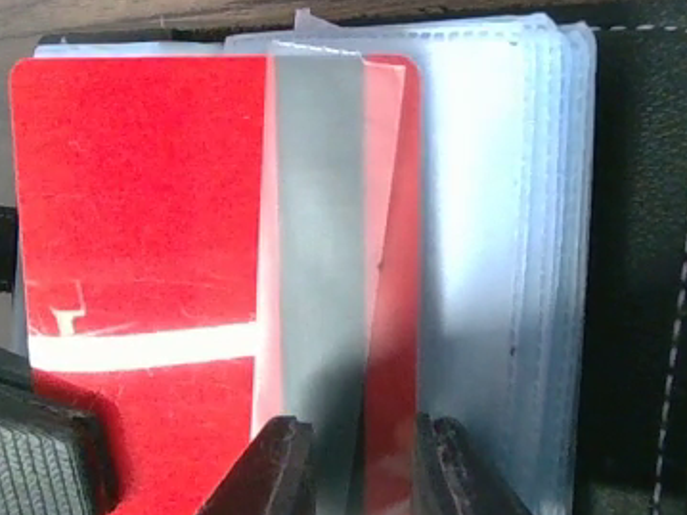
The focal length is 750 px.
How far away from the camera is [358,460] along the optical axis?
3.81 inches

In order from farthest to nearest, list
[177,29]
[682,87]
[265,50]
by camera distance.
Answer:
1. [177,29]
2. [265,50]
3. [682,87]

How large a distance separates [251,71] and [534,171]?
3.7 cm

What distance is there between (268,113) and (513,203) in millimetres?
33

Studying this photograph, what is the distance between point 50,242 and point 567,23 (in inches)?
2.82

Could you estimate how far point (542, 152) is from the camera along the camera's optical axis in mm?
79

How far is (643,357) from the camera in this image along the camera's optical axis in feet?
0.265

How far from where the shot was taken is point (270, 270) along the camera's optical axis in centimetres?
9.7

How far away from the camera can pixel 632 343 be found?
0.081 meters

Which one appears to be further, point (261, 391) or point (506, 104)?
point (261, 391)

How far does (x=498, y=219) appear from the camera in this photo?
8.3cm

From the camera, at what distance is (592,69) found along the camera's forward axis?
0.077 m

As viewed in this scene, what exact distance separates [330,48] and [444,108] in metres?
0.019

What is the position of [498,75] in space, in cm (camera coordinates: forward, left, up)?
(8.1, -1.7, 2.0)

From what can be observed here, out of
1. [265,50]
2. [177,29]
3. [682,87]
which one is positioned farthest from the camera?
[177,29]

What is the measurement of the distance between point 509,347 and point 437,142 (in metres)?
0.025

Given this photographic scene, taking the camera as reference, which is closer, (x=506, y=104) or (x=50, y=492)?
(x=506, y=104)

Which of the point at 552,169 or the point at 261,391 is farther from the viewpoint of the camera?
the point at 261,391

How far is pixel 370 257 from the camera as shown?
0.091 m

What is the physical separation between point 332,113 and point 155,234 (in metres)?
0.028

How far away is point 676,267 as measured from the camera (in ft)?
0.256

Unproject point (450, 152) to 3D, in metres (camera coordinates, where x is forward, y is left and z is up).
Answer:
(0.086, -0.012, 0.012)

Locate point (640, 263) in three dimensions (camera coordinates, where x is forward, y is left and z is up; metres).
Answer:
(0.080, -0.032, -0.001)
